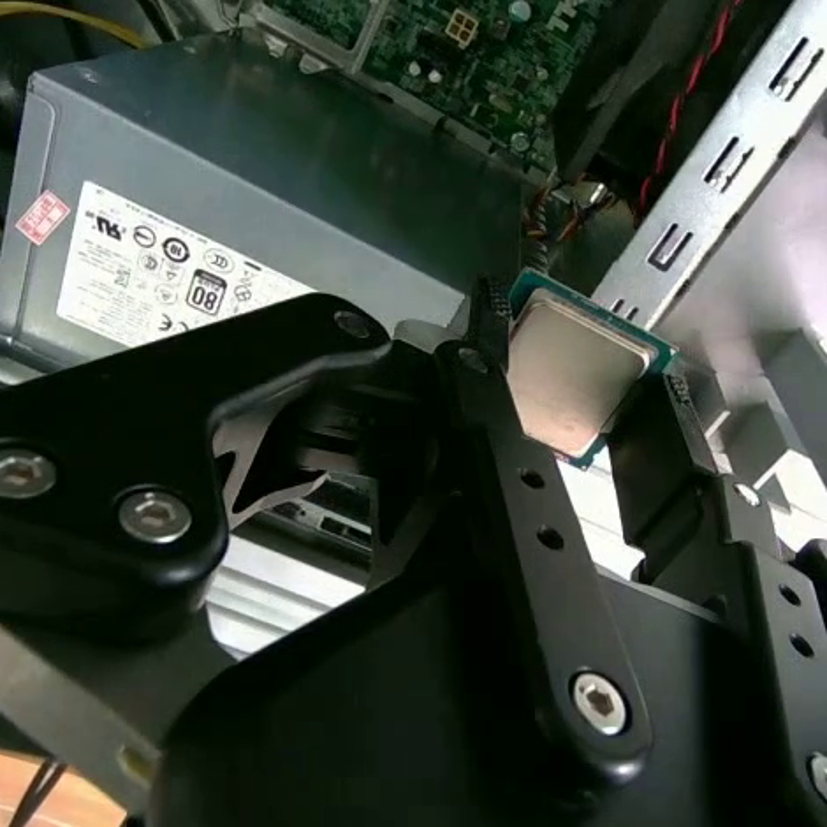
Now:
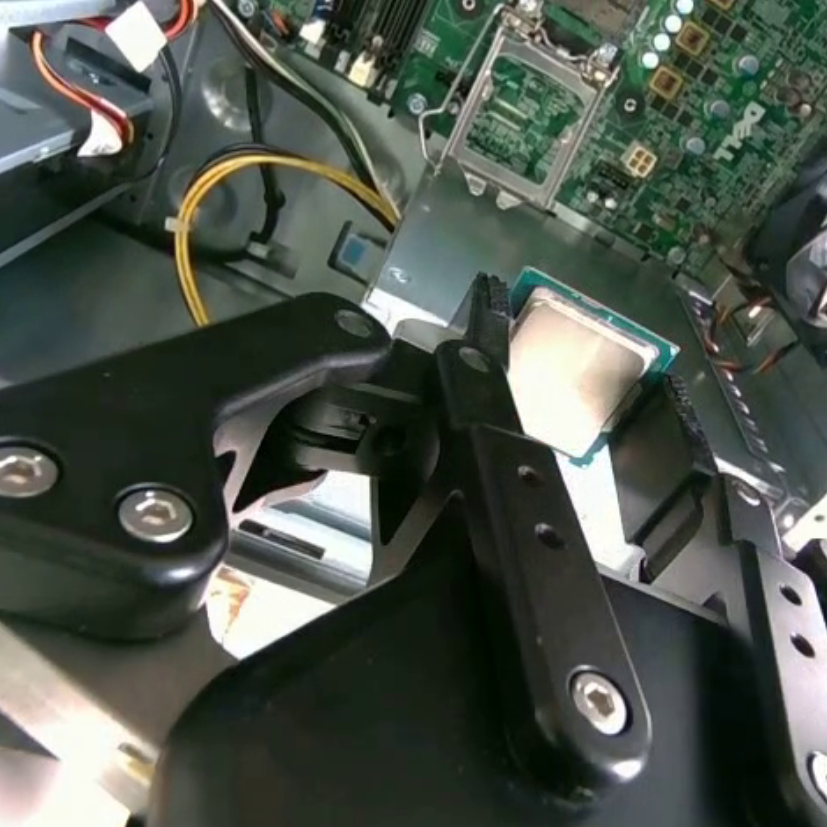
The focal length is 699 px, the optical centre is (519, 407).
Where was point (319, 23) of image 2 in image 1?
out of view
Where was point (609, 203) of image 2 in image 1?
[434, 77]
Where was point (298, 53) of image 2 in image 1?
out of view
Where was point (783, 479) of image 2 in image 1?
hidden
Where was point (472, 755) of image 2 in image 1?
on the gripper
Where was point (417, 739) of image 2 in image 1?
on the gripper
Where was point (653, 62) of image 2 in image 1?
out of view
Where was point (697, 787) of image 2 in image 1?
on the gripper
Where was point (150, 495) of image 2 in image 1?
on the gripper
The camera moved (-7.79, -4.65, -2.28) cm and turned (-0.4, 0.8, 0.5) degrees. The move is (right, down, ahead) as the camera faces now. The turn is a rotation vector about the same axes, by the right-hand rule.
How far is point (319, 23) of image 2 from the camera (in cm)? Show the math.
Match in image 1: out of view, so can't triangulate
Depth by eye ≈ 25.4 cm
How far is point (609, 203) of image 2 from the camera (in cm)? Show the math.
Match in image 1: (434, 77)
Lens distortion: small
With the camera's turn undone = (434, 77) rotated by (0.4, -0.8, -0.5) degrees = (421, 71)
Parallax in x = 421 − 609 = -188 px
Pixels from centre = 421 − 519 = -98 px
Depth = (focal length × move right − pixels from centre × move ahead) ÷ parallax = (699 × (-7.79) − (-98) × (-2.28)) ÷ (-188) = (-5445.21 − 223.44) ÷ (-188) = -5668.65 ÷ (-188) = 30.2 cm
